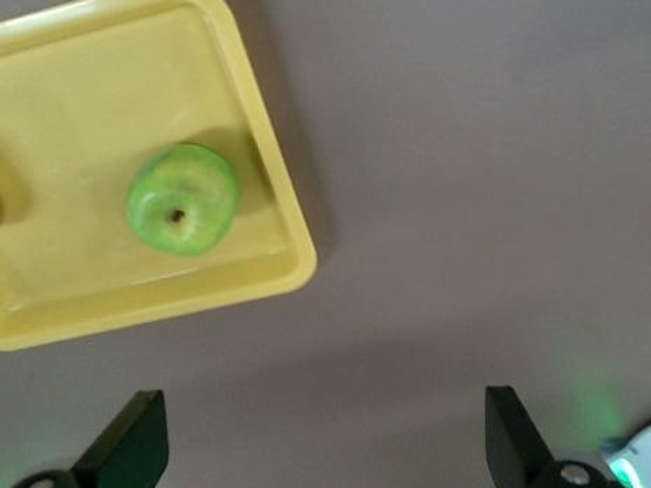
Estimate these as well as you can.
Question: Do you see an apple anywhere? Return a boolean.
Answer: true

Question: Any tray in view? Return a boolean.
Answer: true

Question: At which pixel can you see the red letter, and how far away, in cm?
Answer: I'd need a view that shows the red letter, and this one doesn't.

